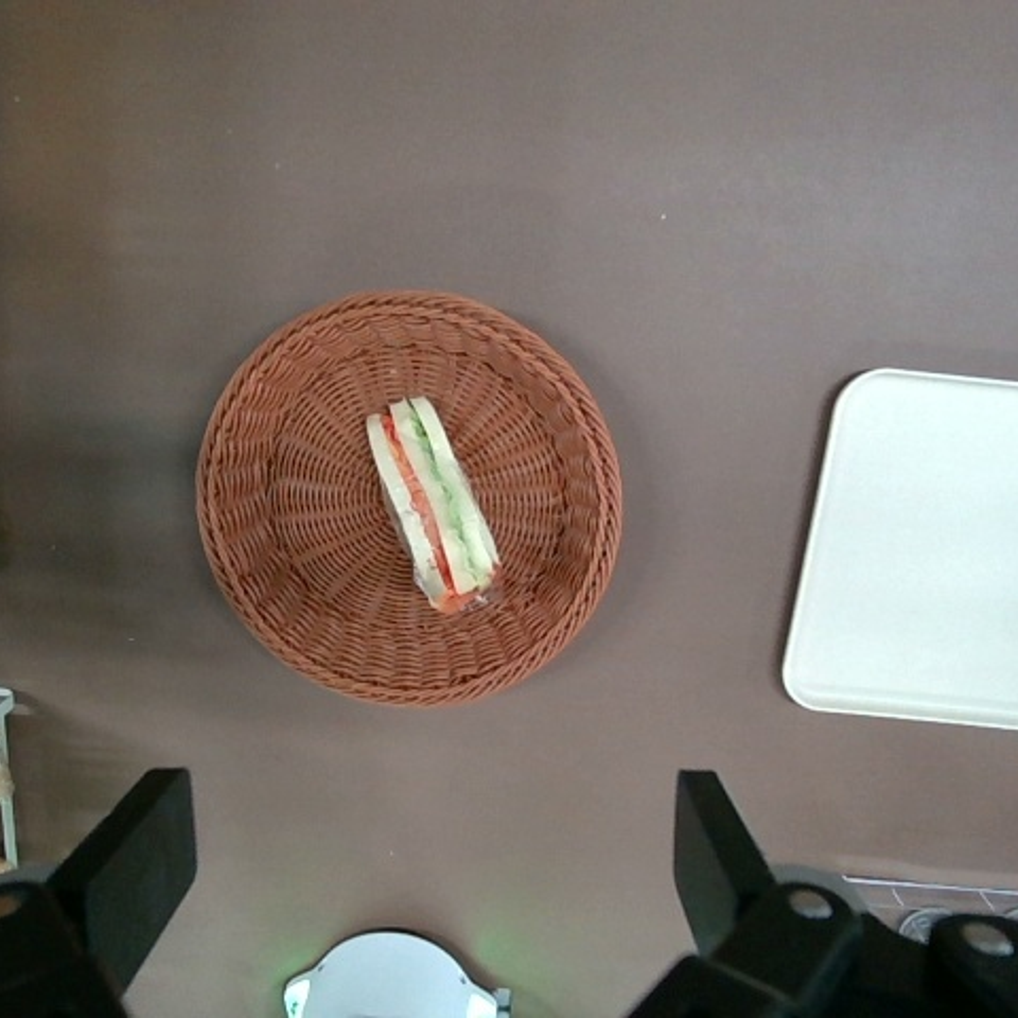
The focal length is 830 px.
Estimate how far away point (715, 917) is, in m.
0.12
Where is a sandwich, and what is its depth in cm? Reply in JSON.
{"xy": [433, 505], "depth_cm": 52.4}
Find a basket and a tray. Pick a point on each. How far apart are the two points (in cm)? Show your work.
Basket: at (274, 573), depth ≈ 61.4 cm
Tray: at (995, 552), depth ≈ 61.1 cm
Difference across the image ≈ 53.9 cm
Depth difference = 61.4 - 61.1 = 0.3 cm
Distance = sqrt(difference across the image^2 + depth difference^2) = sqrt(53.9^2 + 0.3^2) = 53.9 cm
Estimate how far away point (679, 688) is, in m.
0.65
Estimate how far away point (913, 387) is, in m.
0.58
